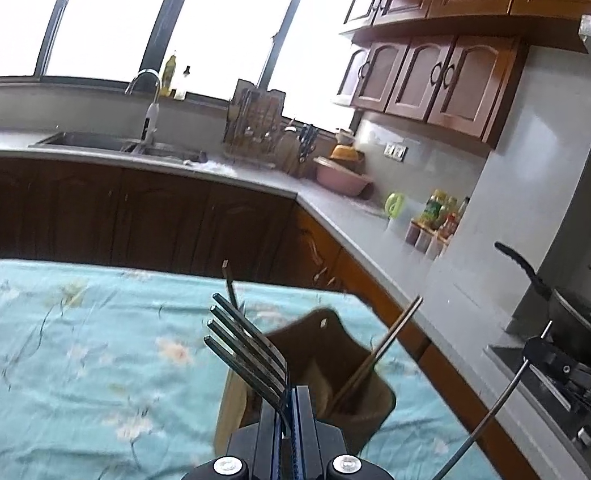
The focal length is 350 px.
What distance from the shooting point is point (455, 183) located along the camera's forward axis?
151.7cm

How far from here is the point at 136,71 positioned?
172.6cm

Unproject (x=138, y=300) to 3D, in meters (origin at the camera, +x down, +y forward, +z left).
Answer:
(0.091, 0.530, 0.256)

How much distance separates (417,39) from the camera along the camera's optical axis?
4.513 ft

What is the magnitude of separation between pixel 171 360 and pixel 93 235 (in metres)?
1.09

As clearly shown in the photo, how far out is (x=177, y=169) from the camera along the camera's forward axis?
1314 millimetres

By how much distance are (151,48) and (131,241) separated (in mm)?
1179

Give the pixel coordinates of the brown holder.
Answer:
(326, 368)

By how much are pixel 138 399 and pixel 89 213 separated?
1.14 meters

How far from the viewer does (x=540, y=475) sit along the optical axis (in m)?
0.37

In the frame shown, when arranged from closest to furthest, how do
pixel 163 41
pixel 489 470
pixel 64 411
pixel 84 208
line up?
pixel 64 411
pixel 489 470
pixel 84 208
pixel 163 41

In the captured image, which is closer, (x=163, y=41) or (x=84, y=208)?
(x=84, y=208)

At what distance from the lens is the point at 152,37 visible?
5.449 ft

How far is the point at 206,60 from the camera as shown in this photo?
6.097ft

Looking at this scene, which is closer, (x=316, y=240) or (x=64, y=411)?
(x=64, y=411)

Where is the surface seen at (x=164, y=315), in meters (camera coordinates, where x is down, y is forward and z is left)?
(0.114, 0.518, 0.206)

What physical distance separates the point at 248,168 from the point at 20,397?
4.946 ft

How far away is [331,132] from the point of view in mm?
2307

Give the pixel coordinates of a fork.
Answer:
[250, 351]
